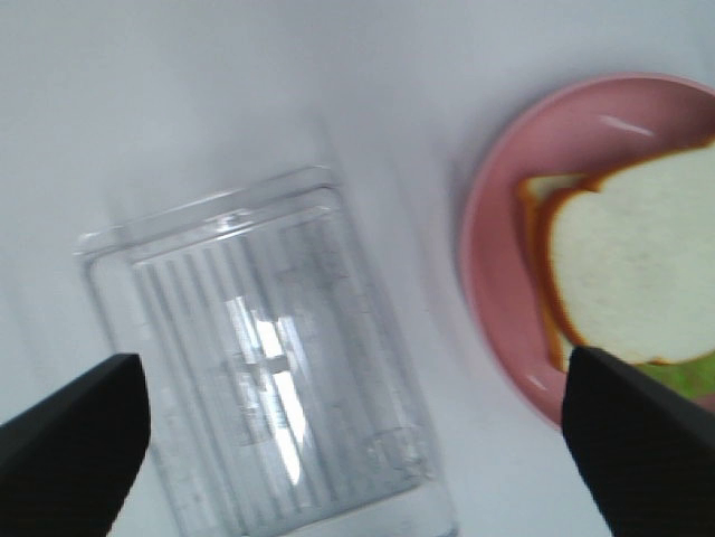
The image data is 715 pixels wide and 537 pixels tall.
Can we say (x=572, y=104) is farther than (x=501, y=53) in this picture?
No

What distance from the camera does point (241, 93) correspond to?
31.8 cm

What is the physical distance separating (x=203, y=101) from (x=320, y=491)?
235 mm

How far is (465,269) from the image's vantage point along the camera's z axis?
322mm

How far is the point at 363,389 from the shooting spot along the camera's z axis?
12.71 inches

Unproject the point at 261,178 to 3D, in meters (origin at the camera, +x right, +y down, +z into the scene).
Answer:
(-0.054, -0.038, 0.319)

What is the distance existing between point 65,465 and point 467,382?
0.269 m

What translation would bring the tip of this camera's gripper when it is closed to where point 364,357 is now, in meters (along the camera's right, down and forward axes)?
(0.006, 0.035, 0.202)

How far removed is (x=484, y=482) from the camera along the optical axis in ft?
1.079

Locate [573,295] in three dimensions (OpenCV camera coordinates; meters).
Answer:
(0.120, 0.029, 0.305)

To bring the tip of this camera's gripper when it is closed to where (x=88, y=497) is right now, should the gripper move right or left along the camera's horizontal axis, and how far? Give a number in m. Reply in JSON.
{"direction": "left", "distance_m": 0.046}

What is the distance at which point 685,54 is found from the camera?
0.336 m

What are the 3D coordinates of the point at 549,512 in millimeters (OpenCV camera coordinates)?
(115, 160, 331)

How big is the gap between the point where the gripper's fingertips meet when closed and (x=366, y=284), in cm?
20.3

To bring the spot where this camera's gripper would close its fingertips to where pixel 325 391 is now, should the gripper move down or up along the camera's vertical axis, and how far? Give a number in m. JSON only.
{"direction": "down", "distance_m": 0.054}

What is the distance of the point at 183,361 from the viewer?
318mm

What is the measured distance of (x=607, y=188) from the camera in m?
0.307

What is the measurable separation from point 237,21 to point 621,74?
0.214m

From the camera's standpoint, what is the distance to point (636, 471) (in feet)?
0.313

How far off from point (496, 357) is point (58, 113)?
0.281 m

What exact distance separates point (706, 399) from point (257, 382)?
0.252 m

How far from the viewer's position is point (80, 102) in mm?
312

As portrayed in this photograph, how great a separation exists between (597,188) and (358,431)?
19.3 cm
